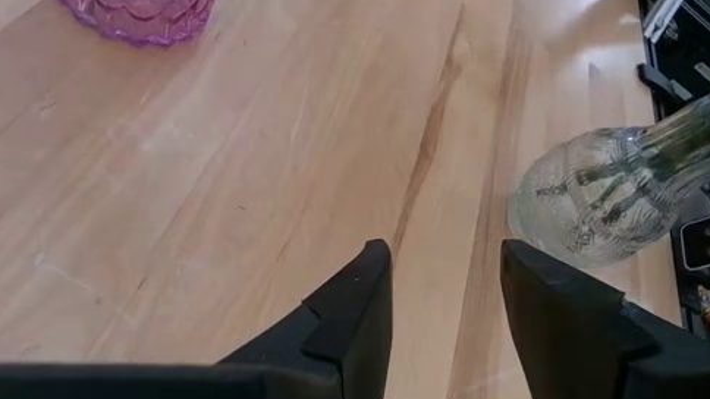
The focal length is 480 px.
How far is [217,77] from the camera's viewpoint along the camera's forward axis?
234 mm

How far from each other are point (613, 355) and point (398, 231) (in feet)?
0.611

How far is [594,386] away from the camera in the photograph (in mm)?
62

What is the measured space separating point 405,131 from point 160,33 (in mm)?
134

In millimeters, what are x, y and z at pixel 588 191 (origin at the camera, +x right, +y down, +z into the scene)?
(119, -4, 230)

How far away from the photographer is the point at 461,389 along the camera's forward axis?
0.220 m

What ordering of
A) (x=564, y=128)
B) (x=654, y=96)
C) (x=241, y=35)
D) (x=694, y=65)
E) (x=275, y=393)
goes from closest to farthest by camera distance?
(x=275, y=393) < (x=241, y=35) < (x=564, y=128) < (x=654, y=96) < (x=694, y=65)

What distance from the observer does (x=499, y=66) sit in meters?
0.348

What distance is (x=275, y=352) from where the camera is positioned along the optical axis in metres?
0.062

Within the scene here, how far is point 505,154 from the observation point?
307 mm

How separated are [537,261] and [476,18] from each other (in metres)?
0.319

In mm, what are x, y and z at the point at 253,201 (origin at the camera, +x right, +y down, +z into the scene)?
(-44, 1, 215)

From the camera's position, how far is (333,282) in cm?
8.3

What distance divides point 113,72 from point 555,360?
8.24 inches

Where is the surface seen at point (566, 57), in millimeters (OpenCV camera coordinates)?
(189, -126, 404)

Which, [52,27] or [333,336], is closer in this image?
[333,336]

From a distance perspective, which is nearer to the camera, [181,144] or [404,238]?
[181,144]

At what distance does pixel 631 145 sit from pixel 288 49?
18.5 centimetres

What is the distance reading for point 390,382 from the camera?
20.7cm

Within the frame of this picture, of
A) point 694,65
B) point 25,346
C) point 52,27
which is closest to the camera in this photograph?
point 25,346

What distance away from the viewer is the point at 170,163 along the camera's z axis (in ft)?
0.676

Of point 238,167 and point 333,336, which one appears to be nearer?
point 333,336

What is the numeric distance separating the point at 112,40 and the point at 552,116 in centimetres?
29.2
